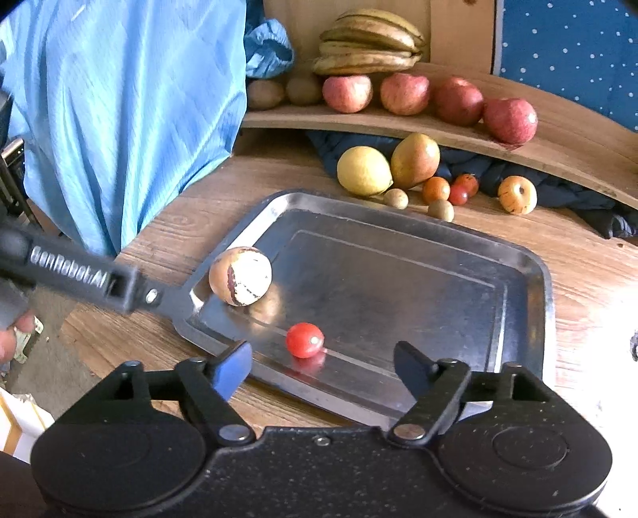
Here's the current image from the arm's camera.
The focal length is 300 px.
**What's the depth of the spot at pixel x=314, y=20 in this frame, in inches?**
13.0

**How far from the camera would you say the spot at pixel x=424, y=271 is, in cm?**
24.9

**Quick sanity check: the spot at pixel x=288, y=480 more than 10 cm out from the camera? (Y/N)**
N

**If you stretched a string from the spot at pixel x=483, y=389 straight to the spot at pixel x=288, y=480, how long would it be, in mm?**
66

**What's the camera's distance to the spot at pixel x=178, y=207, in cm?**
35.4

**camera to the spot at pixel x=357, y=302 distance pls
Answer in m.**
0.235

